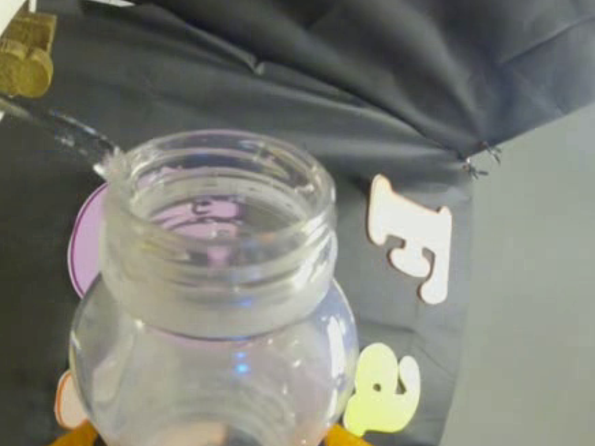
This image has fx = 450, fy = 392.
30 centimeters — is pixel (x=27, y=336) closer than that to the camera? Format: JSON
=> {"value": false}
